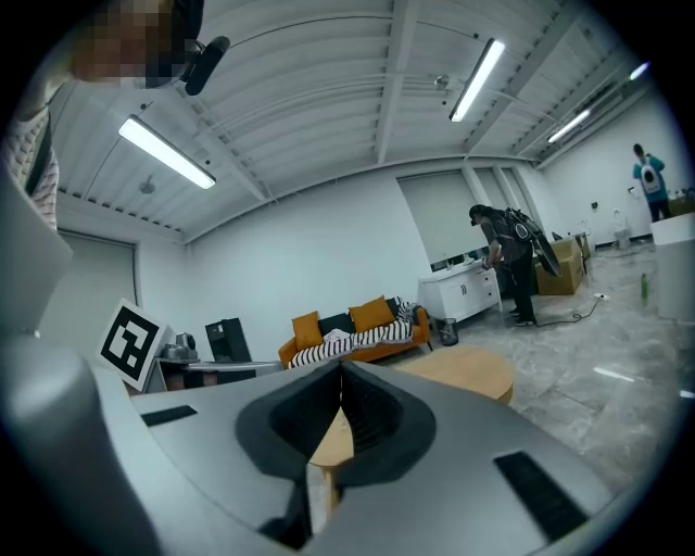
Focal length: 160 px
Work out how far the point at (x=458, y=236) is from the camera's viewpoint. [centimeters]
245.4 centimeters.
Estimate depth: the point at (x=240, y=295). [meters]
2.334 meters.
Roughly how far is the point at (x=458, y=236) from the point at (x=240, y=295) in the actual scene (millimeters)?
3753 millimeters.
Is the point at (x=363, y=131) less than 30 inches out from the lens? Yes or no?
No.
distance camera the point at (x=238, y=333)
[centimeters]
219.7 centimeters.
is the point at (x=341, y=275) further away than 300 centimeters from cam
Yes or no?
No.
